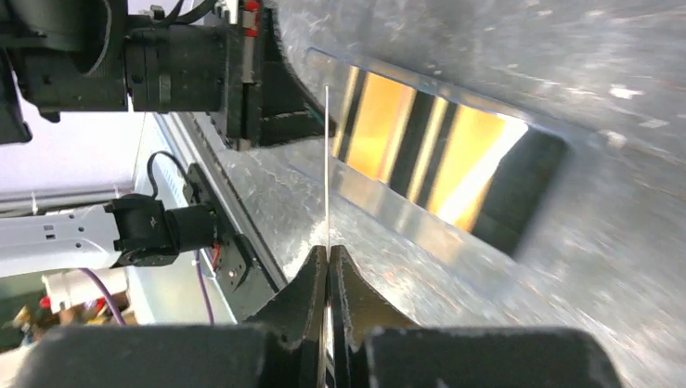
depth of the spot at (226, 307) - 23 inches
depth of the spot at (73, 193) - 30 inches
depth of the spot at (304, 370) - 2 inches
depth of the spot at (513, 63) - 10 inches
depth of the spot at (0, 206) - 27 inches
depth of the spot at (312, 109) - 12 inches
